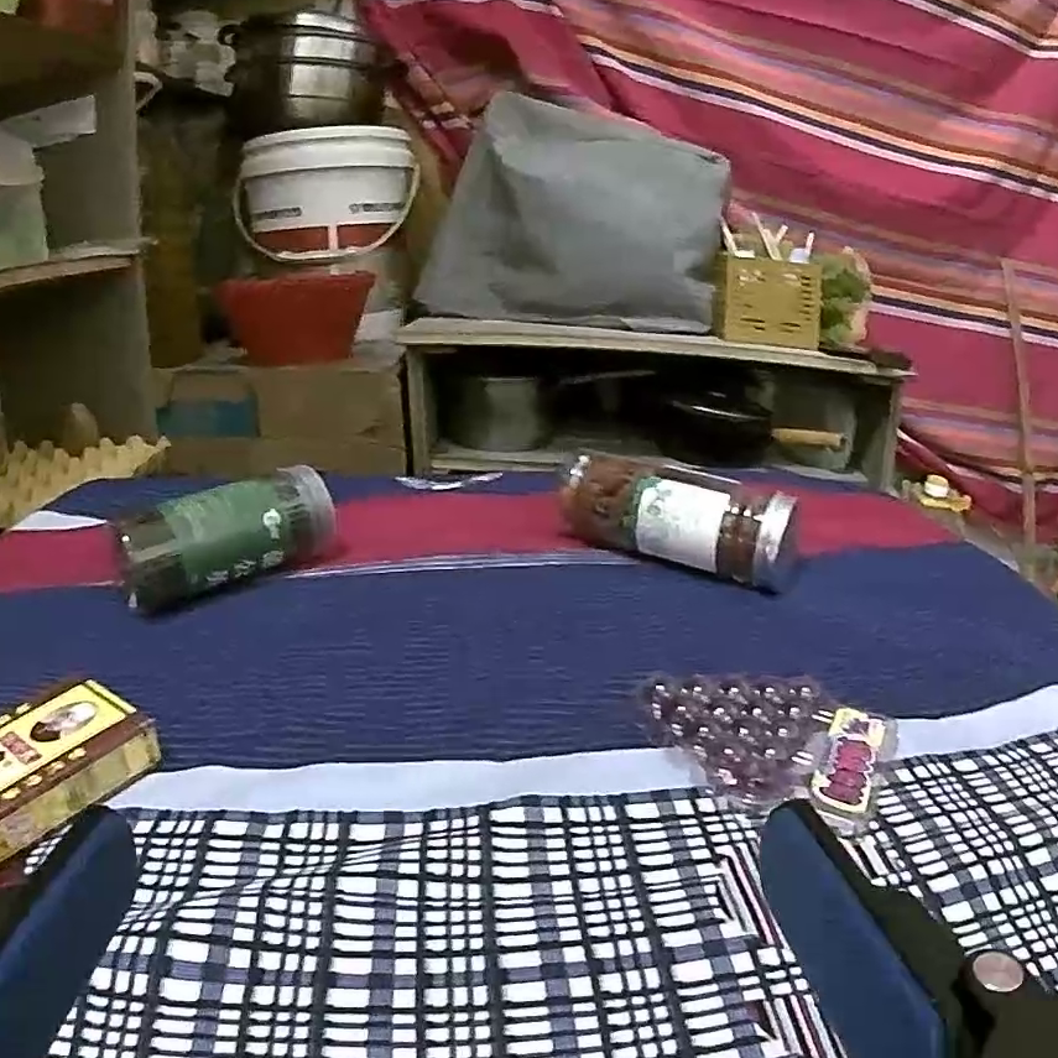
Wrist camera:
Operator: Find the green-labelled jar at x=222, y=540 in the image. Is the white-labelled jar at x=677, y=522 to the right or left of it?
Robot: right
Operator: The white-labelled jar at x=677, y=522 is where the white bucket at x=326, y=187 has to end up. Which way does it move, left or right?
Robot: right
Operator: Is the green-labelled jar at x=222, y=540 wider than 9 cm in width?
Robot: no
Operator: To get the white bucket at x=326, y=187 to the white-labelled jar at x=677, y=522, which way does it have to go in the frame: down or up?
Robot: down
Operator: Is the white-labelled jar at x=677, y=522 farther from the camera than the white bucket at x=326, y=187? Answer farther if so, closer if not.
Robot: closer
